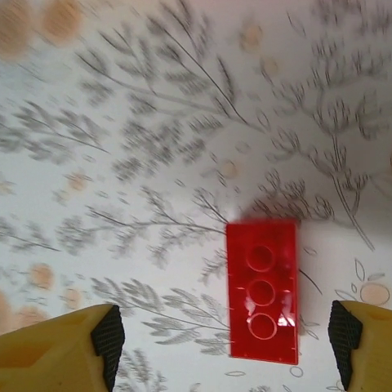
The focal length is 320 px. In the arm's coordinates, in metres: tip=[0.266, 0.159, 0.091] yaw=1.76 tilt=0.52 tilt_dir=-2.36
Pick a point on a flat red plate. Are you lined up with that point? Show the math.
Flat red plate: pixel (262, 289)
Where the gripper would land: (260, 272)
Offset right in the picture ≈ 0.000 m
Offset up in the picture ≈ -0.008 m
Picture right, in the arm's axes = (cos(yaw), sin(yaw)) = (cos(1.76), sin(1.76)) = (-0.188, 0.982)
Picture up, in the arm's axes = (-sin(yaw), cos(yaw)) = (-0.982, -0.188)
Move = offset right × picture right + offset up × picture up = 0.000 × (-0.188, 0.982) + (-0.008) × (-0.982, -0.188) = (0.008, 0.002) m
New position = tip + move = (0.266, 0.159) + (0.008, 0.002) = (0.274, 0.161) m
Length of the move = √(0.008² + 0.002²) = 0.008 m
Lined up (within 0.02 m)? 0.008 < 0.02, so yes
